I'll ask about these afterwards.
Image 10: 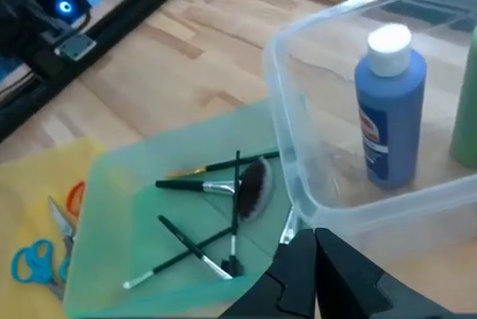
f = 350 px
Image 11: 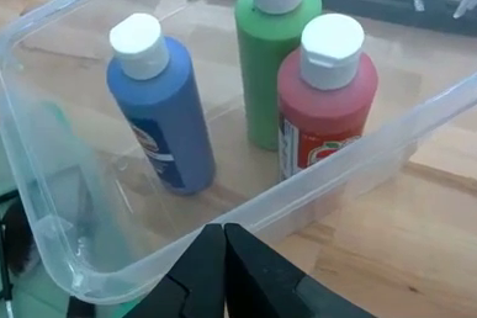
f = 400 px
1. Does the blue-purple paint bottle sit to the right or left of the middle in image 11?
left
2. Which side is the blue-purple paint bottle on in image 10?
right
